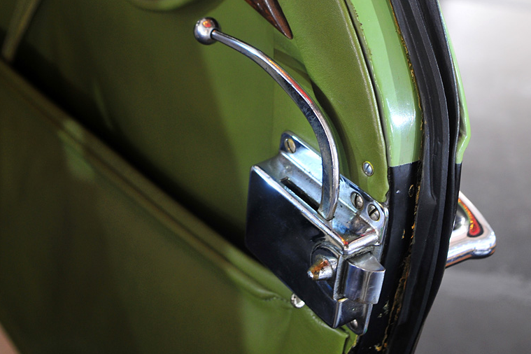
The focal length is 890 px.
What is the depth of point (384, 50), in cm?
43.2
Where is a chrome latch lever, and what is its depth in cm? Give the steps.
Pixel: (310, 211)
Endpoints: (210, 18), (360, 331)
Size in the image = sqrt((360 - 210)**2 + (331 - 18)**2) = 347 px
Actual size ~ 18.6 cm
Depth = focal length * actual size / size in the image = 890 * 18.6 / 347 = 47.7 cm
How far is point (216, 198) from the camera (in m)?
0.59
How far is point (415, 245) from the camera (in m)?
0.47
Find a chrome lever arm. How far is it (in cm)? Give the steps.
Pixel: (299, 96)
Endpoints: (211, 18), (338, 194)
Size in the image = sqrt((338 - 211)**2 + (194 - 18)**2) = 217 px
Actual size ~ 11.1 cm
Depth = focal length * actual size / size in the image = 890 * 11.1 / 217 = 45.5 cm
